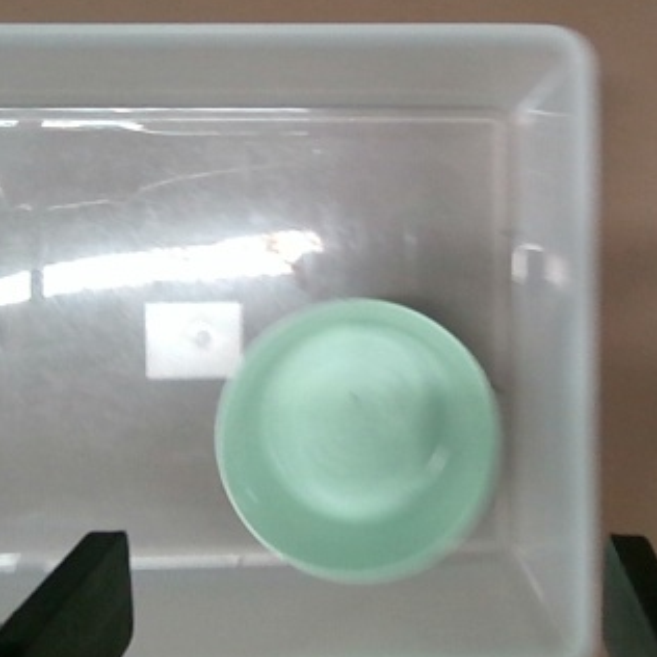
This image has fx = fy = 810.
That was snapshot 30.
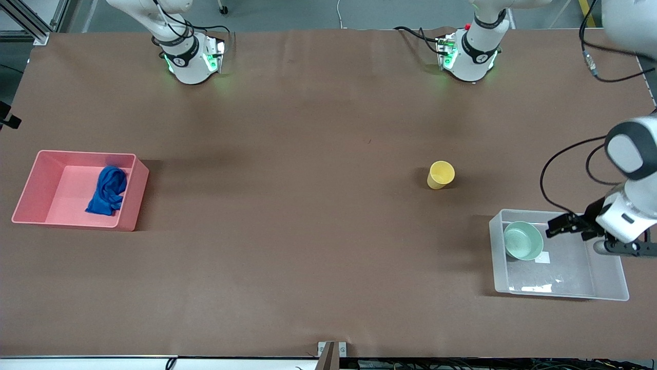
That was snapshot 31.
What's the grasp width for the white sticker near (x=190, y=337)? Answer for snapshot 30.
45 millimeters
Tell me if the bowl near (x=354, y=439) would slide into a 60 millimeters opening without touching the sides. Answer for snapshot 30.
no
